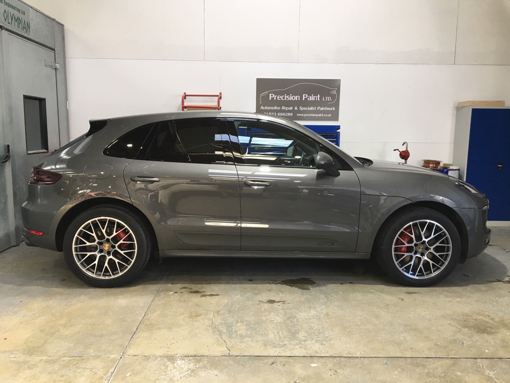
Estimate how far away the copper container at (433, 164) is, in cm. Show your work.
Opposite edges: (423, 163), (440, 164)
True size ≈ 26.9 cm
Size in pixels = √((440 − 423)² + (164 − 163)²) = 17 px
Focal length ≈ 360 px
Depth = focal length × true size / size in pixels = 360 × 26.9 / 17 = 569.6 cm
